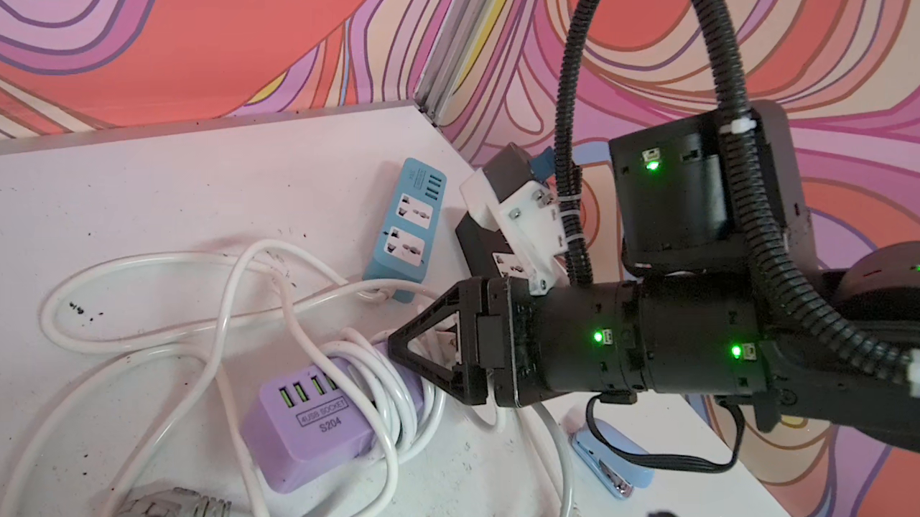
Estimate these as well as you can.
| the purple power strip located at (304, 429) - width | 63 millimeters |
| 3D distance between the blue power strip located at (414, 208) and the purple power strip located at (304, 429) | 264 millimeters |
| the purple power strip located at (304, 429) distance from lens | 266 millimeters |
